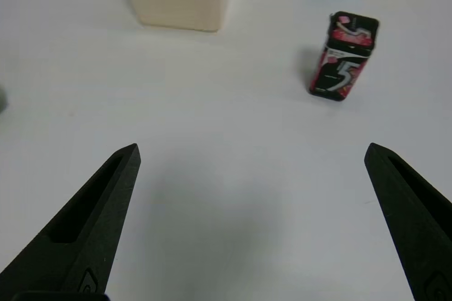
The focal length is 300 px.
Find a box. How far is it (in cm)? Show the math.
Position in the image: (180, 14)
Edge pixels: (135, 16), (223, 16)
Apparent size = 223 - 135 = 88 px
Real size ≈ 11.3 cm
Distance from the camera = focal length × real size / apparent size = 300 × 11.3 / 88 = 38.5 cm
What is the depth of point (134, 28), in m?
0.38
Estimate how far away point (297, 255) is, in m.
0.27
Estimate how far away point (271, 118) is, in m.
0.33
